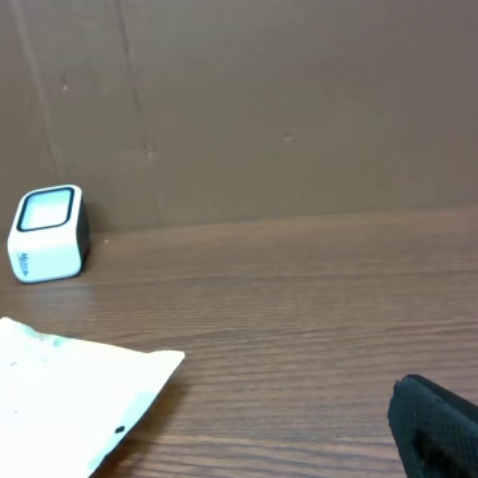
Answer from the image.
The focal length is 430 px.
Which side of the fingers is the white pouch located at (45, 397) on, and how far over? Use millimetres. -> 110 millimetres to the left
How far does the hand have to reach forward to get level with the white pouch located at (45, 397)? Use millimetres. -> 174 millimetres
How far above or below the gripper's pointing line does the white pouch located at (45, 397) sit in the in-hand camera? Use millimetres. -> 176 millimetres down
